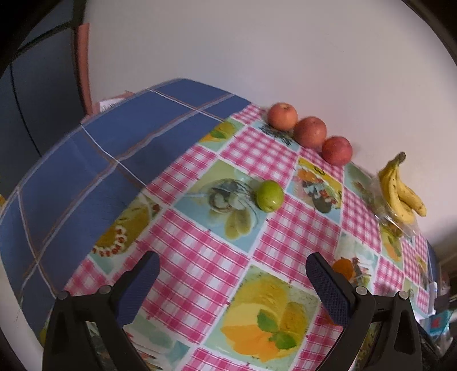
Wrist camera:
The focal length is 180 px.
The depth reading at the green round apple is 23.1 cm.
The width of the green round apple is 3.9 cm.
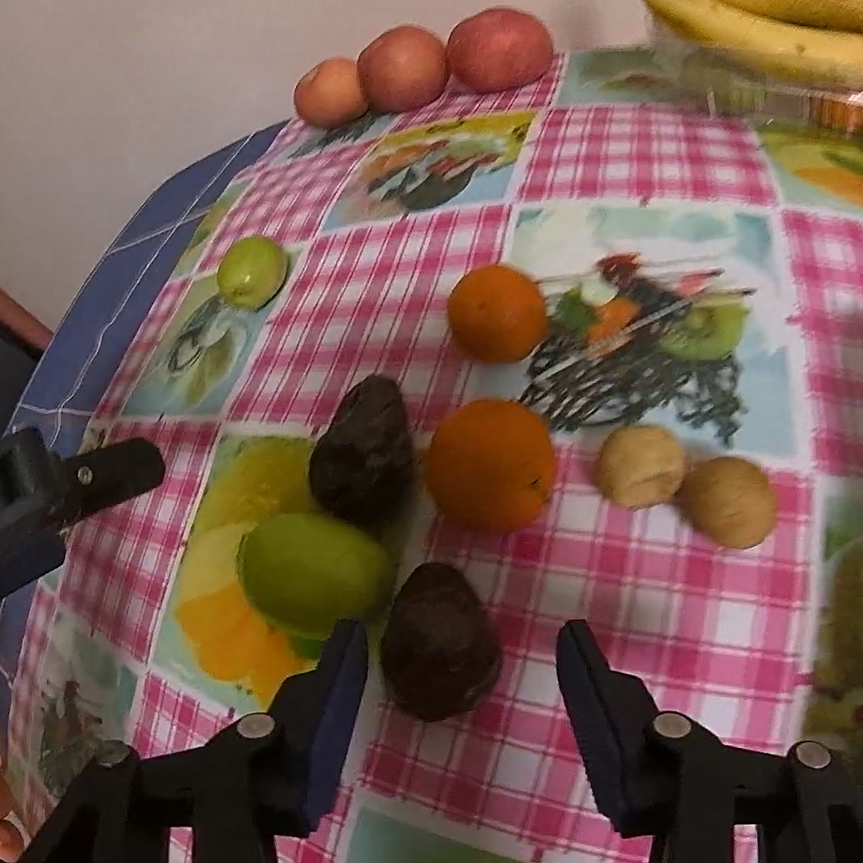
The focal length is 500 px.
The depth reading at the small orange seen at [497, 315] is 15.8 cm.
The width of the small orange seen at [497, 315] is 3.4 cm.
